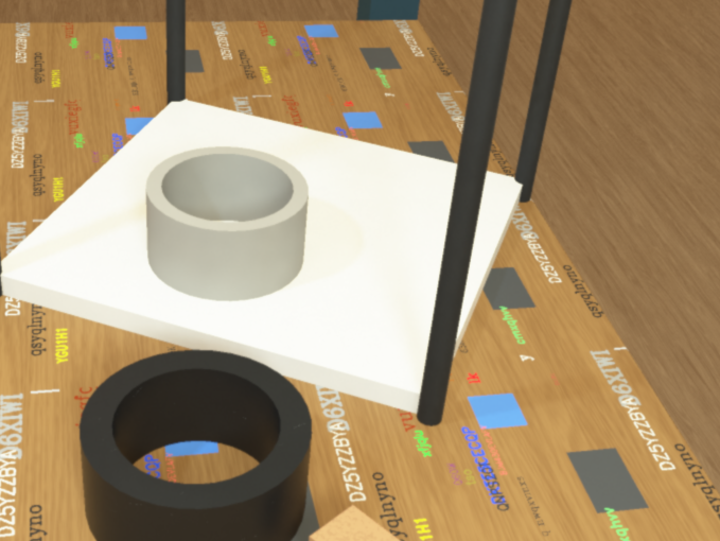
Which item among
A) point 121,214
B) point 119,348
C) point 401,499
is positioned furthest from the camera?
point 121,214

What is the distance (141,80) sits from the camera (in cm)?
89.4

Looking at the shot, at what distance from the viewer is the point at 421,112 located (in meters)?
0.89

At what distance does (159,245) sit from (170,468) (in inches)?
5.64

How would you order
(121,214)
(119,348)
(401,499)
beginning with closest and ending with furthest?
(401,499), (119,348), (121,214)

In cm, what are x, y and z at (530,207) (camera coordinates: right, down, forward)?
(11.8, -4.4, 78.9)

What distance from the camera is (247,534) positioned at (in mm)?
492

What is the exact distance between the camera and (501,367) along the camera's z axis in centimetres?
64.3

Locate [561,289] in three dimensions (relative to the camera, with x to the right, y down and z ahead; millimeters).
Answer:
(126, 12, 712)

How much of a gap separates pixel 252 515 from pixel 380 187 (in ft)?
1.07

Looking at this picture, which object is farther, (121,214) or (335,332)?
(121,214)

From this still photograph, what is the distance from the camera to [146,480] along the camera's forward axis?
483 mm

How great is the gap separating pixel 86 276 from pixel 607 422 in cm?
30.4

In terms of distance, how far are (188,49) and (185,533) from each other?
0.56 meters

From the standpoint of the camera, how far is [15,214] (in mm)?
724

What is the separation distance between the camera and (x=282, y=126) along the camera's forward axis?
823 millimetres

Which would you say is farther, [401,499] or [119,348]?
[119,348]

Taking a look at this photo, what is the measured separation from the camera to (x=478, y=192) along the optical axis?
517 mm

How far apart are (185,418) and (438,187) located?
28.4 centimetres

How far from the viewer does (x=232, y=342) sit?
2.031 feet

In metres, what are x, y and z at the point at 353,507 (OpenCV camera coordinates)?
(-0.003, 0.106, 0.509)
